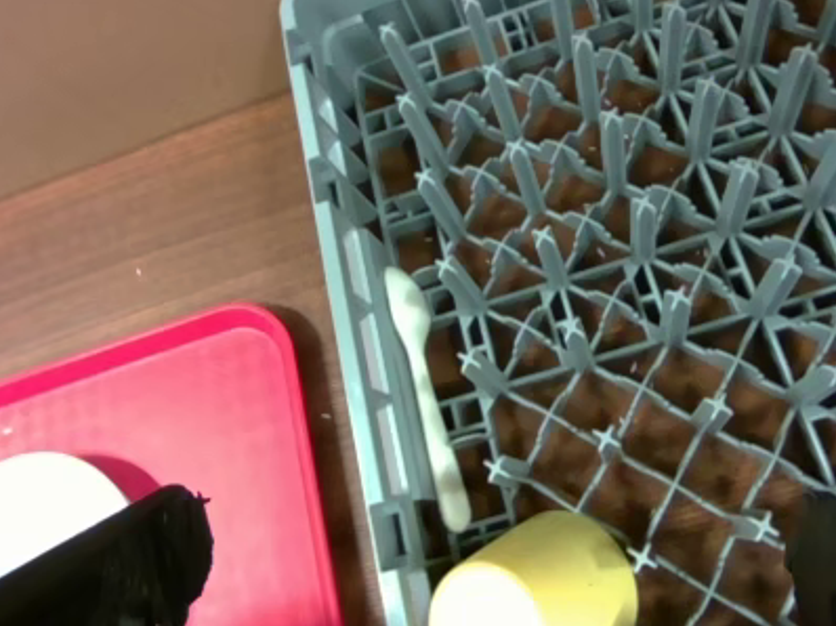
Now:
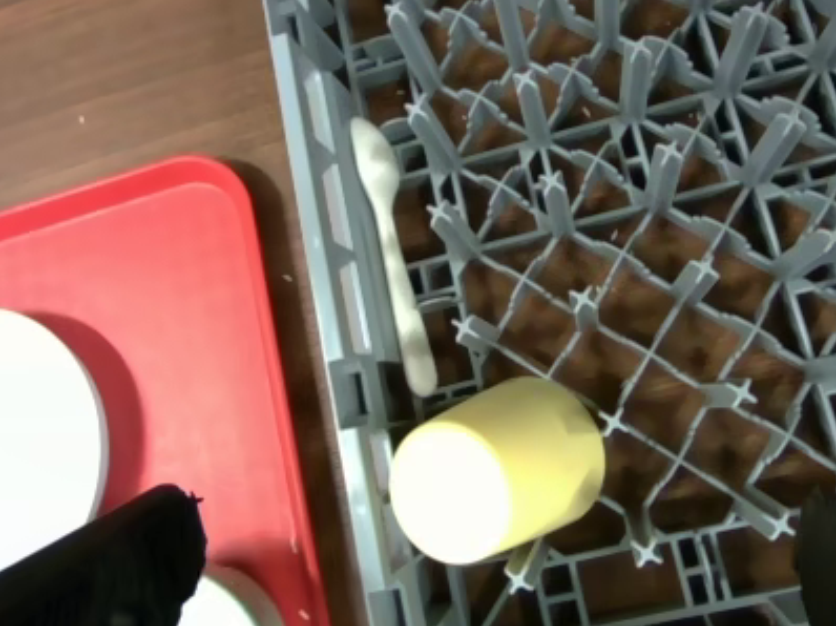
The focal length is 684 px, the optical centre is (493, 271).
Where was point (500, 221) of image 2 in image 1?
[525, 358]
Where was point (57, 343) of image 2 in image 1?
[108, 485]
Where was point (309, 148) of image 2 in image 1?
[348, 298]
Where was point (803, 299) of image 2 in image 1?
[819, 425]
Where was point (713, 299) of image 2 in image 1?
[732, 427]
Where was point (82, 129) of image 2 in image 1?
[139, 280]
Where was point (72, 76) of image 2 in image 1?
[132, 233]
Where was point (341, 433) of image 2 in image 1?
[381, 574]
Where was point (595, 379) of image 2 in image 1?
[623, 509]
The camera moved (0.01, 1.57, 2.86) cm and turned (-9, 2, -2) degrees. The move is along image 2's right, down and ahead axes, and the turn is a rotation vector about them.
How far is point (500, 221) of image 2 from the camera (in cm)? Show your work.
In image 1: (525, 358)
Lens distortion: small
With the camera's turn undone = (525, 358) rotated by (9, -2, 2) degrees = (500, 251)
Shift in y = 251 - 221 = 30 px
Pixels from centre = 251 - 271 = -20 px
Depth = (focal length * move down - pixels from centre * move ahead) / shift = (684 * 1.57 - (-20) * 2.86) / 30 = (1073.88 - (-57.2)) / 30 = 1131.08 / 30 = 37.7 cm
